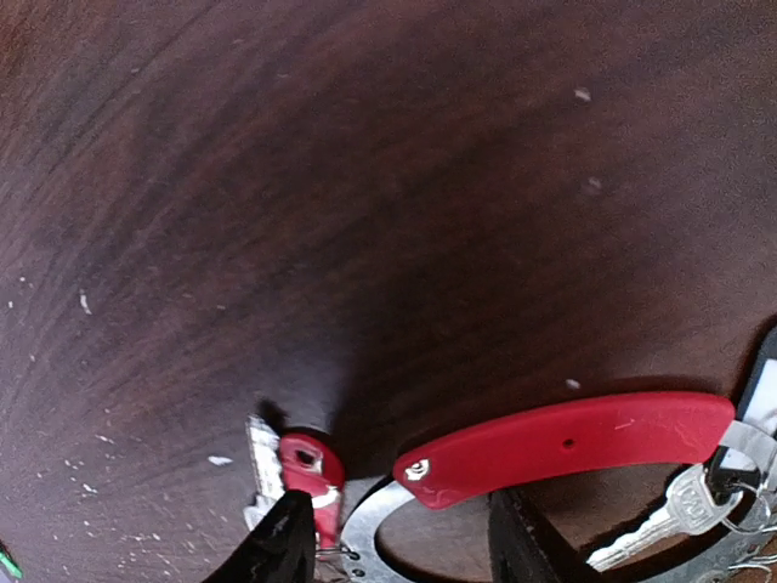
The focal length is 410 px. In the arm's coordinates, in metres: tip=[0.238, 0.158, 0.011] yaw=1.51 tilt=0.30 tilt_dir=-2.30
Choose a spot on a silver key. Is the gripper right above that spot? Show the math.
Silver key: pixel (688, 513)
Going straight down, the gripper lands at: (404, 496)
Gap right in the image ≈ 0.081 m
Gap up in the image ≈ -0.007 m
Image right, in the arm's axes = (cos(yaw), sin(yaw)) = (cos(1.51), sin(1.51)) = (0.061, 0.998)
Image up, in the arm's axes = (-sin(yaw), cos(yaw)) = (-0.998, 0.061)
Move = gap right · image right + gap up · image up = 0.081 · (0.061, 0.998) + (-0.007) · (-0.998, 0.061) = (0.012, 0.080) m
New position = tip + move = (0.238, 0.158) + (0.012, 0.080) = (0.250, 0.238) m
Length of the move = √(0.012² + 0.080²) = 0.081 m
Lined up (within 0.02 m)? 0.081 ≥ 0.02, so no
